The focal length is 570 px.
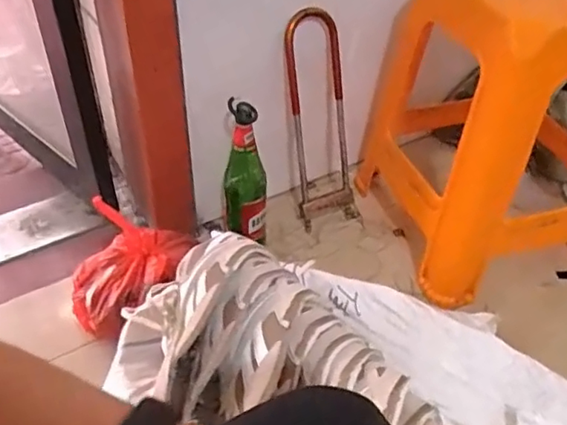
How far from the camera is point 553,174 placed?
1.142 m

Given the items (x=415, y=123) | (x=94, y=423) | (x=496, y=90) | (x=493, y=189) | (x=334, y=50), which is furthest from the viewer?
(x=415, y=123)

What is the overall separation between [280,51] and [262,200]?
0.260 metres

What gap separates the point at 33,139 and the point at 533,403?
3.106 ft

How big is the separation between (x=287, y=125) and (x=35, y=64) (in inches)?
30.30

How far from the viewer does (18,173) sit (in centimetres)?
113.3

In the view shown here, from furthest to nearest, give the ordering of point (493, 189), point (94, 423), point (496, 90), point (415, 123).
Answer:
point (415, 123), point (493, 189), point (496, 90), point (94, 423)

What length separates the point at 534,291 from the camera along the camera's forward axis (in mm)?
998

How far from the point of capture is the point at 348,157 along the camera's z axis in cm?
116.5

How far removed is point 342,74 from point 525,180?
1.475ft

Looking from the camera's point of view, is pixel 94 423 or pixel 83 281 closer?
pixel 94 423

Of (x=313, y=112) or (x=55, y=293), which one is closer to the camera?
(x=55, y=293)

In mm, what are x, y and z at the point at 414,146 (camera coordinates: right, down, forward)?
(277, -141, 1207)

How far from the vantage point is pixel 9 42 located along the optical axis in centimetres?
138.7

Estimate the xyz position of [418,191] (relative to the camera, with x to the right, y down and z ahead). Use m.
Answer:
(0.209, -0.033, 0.879)

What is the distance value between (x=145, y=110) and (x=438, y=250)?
2.149ft

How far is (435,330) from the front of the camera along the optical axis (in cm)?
75.1

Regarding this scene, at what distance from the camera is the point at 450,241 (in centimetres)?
88.7

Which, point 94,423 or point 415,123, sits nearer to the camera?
point 94,423

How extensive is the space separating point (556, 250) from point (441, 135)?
1.133 feet

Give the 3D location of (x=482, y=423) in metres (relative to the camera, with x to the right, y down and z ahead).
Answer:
(0.247, 0.262, 0.705)

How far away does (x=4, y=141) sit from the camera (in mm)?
1215

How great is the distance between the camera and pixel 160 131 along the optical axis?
3.969 feet
